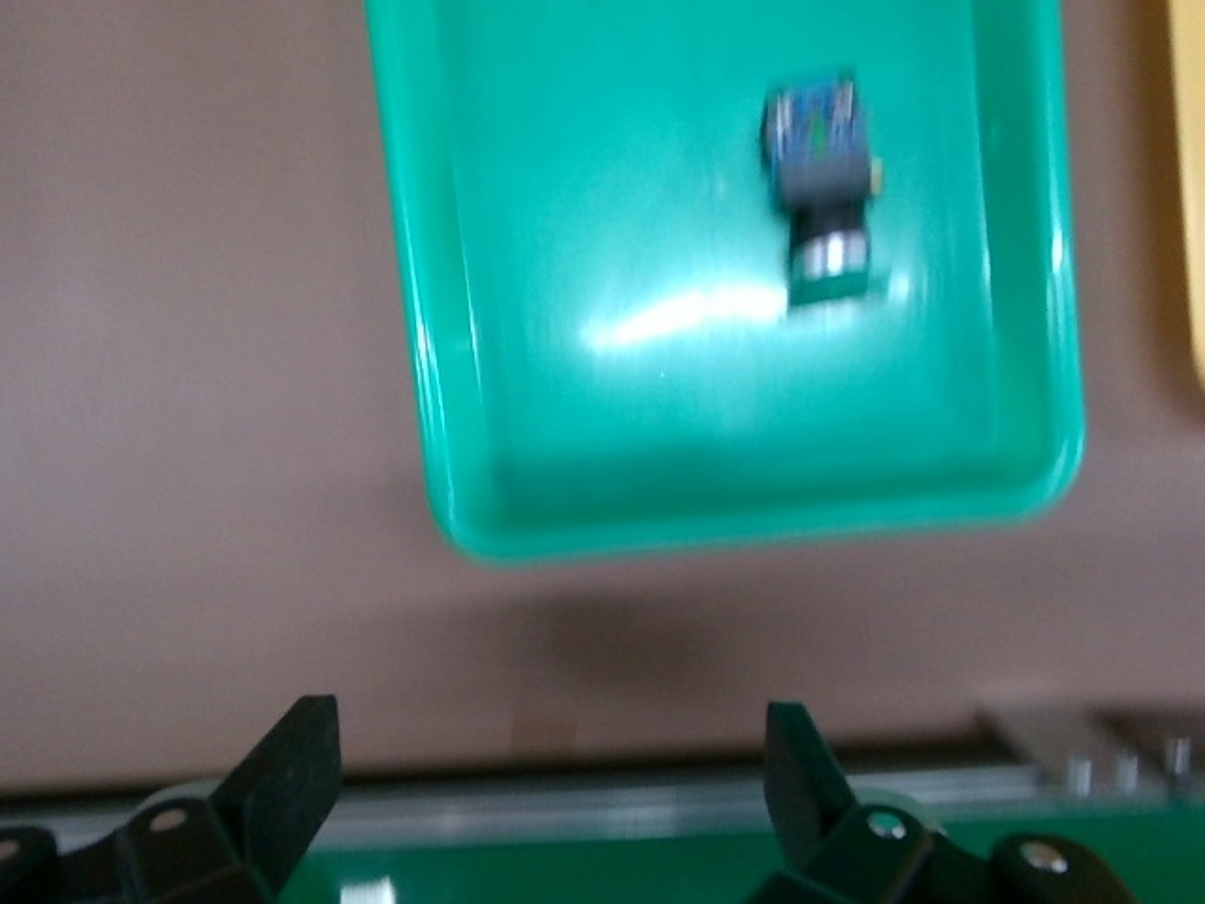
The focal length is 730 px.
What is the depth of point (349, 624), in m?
0.33
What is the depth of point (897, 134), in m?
0.29
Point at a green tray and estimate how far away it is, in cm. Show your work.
Pixel: (754, 518)
Edge pixels: (401, 283), (1072, 243)
Span in the image = √((1072 − 401)² + (283 − 243)²) = 672 px
Real span ≈ 25.1 cm
Distance from the camera = focal length × real span / span in the image = 730 × 25.1 / 672 = 27.3 cm
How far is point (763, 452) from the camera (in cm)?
30.2
